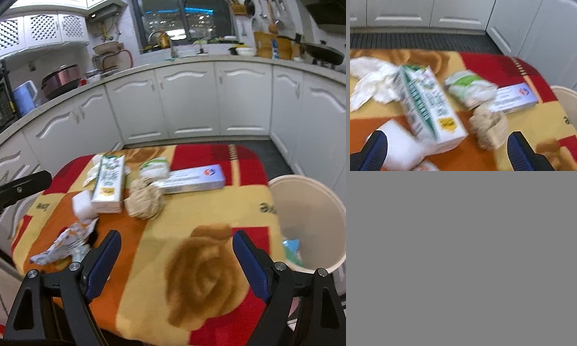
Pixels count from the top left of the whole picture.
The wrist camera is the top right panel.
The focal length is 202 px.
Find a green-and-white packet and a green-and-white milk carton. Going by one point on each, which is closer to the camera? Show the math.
Green-and-white packet: at (471, 85), depth: about 29.7 cm
Green-and-white milk carton: at (432, 107), depth: about 23.8 cm
Comparison: 23.8 < 29.7
Answer: green-and-white milk carton
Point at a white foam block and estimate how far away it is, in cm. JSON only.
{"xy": [402, 146], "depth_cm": 21.1}
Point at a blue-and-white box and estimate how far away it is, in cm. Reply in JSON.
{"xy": [515, 97], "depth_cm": 32.4}
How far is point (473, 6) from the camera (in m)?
1.410
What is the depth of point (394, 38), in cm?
135.5
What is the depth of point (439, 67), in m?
0.373
